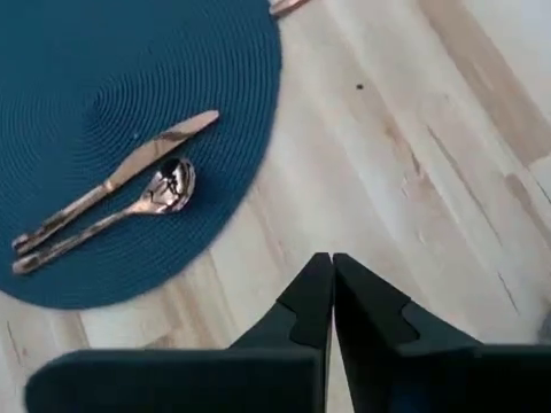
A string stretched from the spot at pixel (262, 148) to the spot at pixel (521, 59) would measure 8.0 in.
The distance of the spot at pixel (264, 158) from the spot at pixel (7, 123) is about 10.9 in.
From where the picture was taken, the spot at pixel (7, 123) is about 15.2 in away.
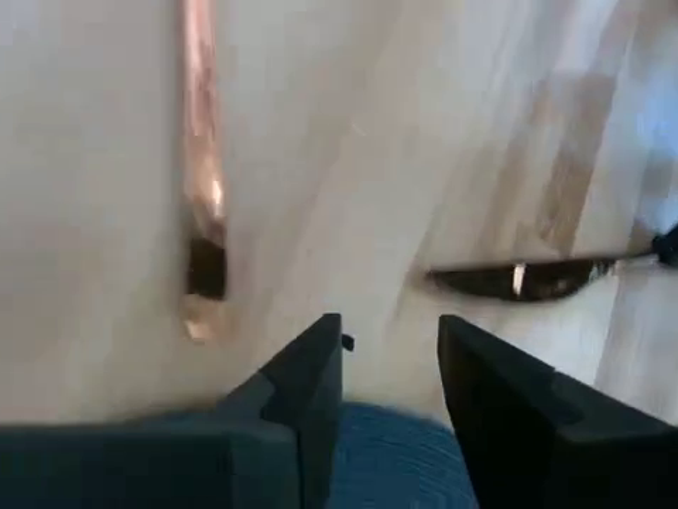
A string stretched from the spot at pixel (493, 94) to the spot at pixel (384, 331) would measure 4.2 in.
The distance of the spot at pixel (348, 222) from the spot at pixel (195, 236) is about 1.9 in.
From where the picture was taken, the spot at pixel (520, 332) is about 7.6 in away.
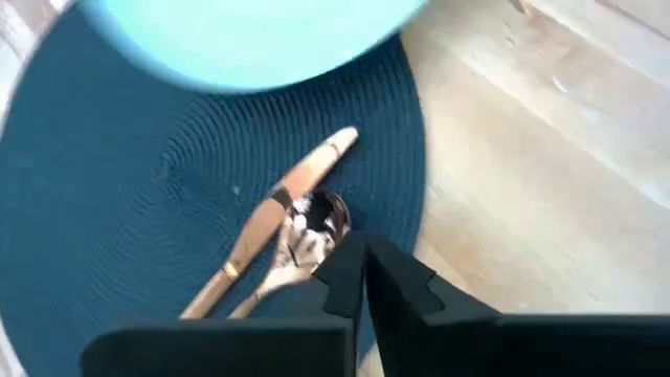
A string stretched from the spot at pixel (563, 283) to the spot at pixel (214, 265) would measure 7.9 in.
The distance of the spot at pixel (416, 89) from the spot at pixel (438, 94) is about 0.5 in.
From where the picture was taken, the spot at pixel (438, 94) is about 7.6 in away.
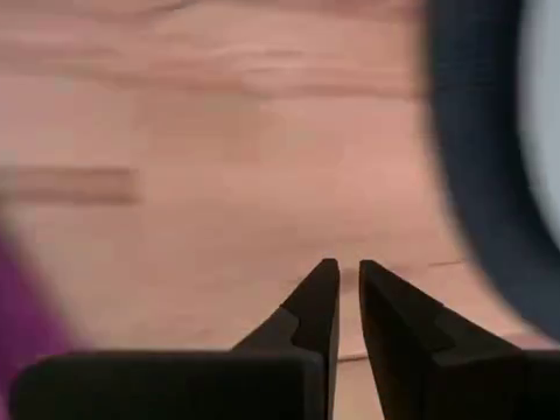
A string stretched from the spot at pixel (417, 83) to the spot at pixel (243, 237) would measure 3.7 in.
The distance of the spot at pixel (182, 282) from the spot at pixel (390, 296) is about 3.9 in.
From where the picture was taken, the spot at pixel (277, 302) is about 6.5 in away.
